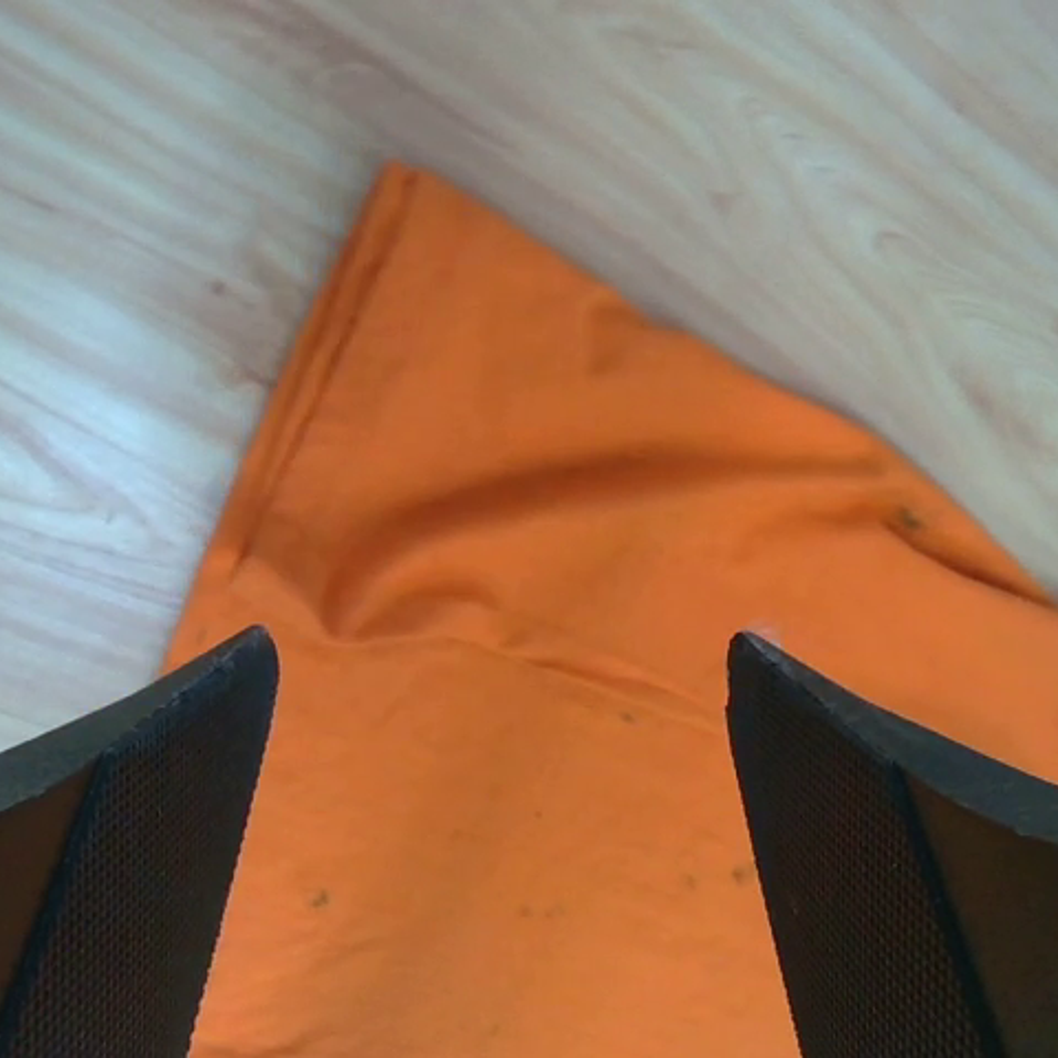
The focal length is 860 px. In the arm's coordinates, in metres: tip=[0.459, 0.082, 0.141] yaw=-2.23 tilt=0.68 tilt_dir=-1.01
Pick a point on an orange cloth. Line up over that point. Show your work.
Orange cloth: pixel (516, 505)
Spot straight below the gripper: (400, 518)
Offset right in the image ≈ 0.035 m
Offset up in the image ≈ 0.002 m
Image right, in the arm's axes = (cos(yaw), sin(yaw)) = (cos(-2.23), sin(-2.23)) = (-0.612, -0.790)
Image up, in the arm's axes = (-sin(yaw), cos(yaw)) = (0.790, -0.612)
Move = offset right × image right + offset up × image up = 0.035 × (-0.612, -0.790) + 0.002 × (0.790, -0.612) = (-0.020, -0.029) m
Target = tip + move = (0.459, 0.082) + (-0.020, -0.029) = (0.439, 0.053) m
Distance to move = √((-0.020)² + (-0.029)²) = 0.035 m
Lined up already (within 0.02 m)? 0.035 ≥ 0.02, so no
